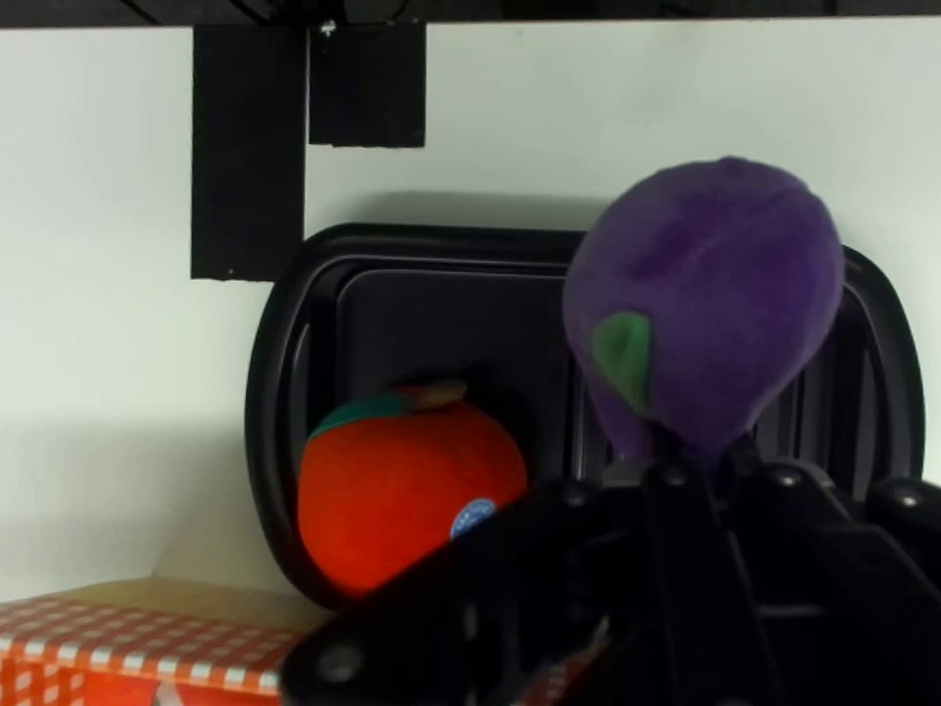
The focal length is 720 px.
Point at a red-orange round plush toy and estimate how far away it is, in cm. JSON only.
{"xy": [401, 490], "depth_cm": 24.1}
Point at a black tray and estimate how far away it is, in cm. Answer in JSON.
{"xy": [260, 412], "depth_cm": 29.0}
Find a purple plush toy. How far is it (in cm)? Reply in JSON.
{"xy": [711, 284], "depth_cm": 13.9}
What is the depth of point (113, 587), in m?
0.31
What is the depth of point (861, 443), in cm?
27.2
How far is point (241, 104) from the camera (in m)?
0.30
